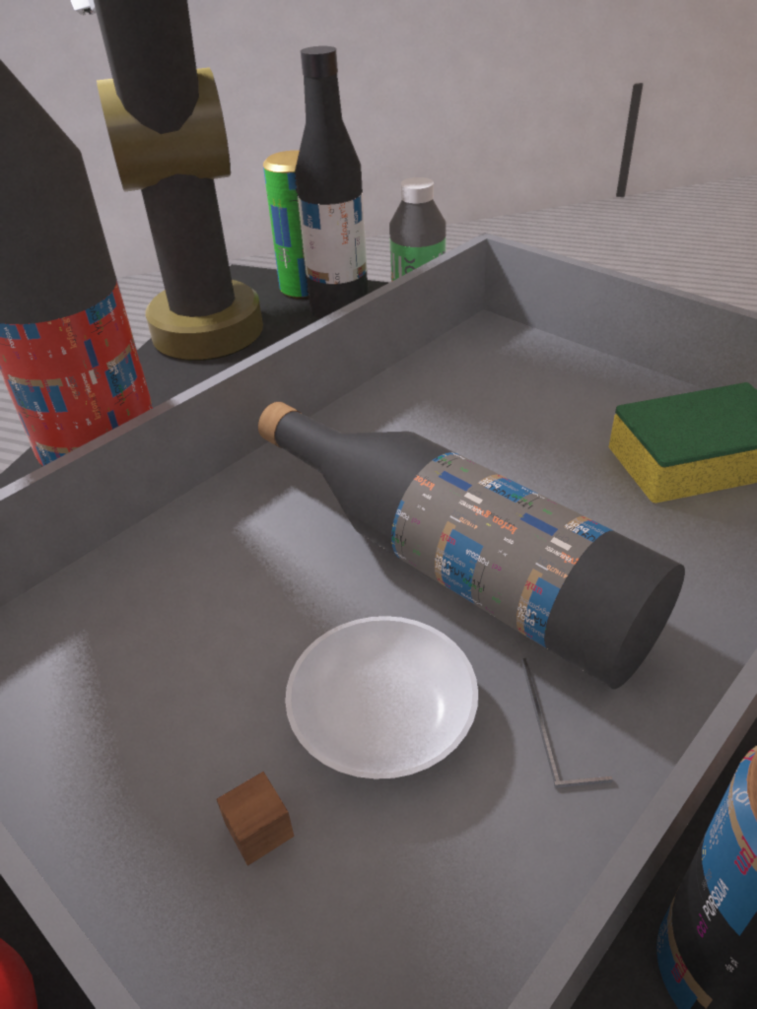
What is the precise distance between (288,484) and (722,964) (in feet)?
1.313

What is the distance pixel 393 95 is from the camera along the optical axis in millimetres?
2676

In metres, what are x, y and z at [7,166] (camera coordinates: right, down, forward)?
(-0.196, -0.179, 0.412)

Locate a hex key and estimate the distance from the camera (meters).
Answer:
(548,744), 0.405 meters

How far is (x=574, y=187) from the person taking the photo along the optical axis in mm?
3088

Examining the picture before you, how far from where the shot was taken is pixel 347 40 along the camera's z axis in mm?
2531

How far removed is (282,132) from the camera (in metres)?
2.648

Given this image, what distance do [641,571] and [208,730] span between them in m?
0.244

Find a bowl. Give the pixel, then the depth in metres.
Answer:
[381, 697], 0.430 metres

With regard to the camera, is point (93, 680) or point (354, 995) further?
point (93, 680)

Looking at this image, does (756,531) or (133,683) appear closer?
(133,683)

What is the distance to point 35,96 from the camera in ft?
7.809

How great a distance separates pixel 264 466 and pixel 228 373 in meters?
0.076

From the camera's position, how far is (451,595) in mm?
489

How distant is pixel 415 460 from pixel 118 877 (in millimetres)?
270

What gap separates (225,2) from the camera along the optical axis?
2.369 m

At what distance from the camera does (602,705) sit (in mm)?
425

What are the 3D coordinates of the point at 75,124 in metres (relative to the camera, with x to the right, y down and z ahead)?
(-0.957, -1.199, 2.458)

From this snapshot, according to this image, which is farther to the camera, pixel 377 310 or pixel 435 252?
pixel 435 252
